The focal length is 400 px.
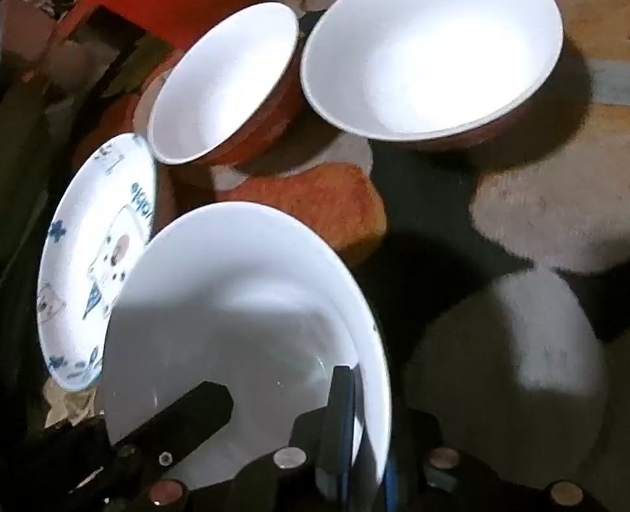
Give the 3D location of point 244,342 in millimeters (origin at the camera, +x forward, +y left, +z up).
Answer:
(153, 28, -34)

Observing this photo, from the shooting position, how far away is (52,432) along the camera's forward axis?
0.438 feet

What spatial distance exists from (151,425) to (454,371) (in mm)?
115

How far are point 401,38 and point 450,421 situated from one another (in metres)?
0.177

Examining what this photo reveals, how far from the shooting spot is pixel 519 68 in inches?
5.37

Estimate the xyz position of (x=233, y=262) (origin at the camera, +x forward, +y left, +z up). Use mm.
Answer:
(140, 29, -2)

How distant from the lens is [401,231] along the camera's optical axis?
0.562 ft

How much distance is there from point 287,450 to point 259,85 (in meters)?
0.213

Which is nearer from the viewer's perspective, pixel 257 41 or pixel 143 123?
pixel 257 41

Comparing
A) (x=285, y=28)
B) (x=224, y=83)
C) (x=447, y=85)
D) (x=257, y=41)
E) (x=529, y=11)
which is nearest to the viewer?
(x=529, y=11)

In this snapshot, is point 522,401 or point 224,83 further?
point 224,83

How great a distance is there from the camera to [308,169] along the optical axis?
0.682 ft

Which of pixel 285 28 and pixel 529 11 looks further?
pixel 285 28

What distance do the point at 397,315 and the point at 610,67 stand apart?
16.0 centimetres

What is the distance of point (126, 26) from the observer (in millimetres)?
468

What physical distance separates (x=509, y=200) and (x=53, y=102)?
0.541 meters

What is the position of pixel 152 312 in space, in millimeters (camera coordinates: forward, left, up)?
(144, 63, -20)

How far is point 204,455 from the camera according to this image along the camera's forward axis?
5.55 inches

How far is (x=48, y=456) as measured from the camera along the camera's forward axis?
11.5 cm

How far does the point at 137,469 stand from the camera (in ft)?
0.352

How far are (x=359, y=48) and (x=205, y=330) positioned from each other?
146 millimetres

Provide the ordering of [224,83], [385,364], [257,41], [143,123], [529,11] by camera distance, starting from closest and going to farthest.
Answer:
[385,364], [529,11], [257,41], [224,83], [143,123]

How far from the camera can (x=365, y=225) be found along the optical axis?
18.2cm
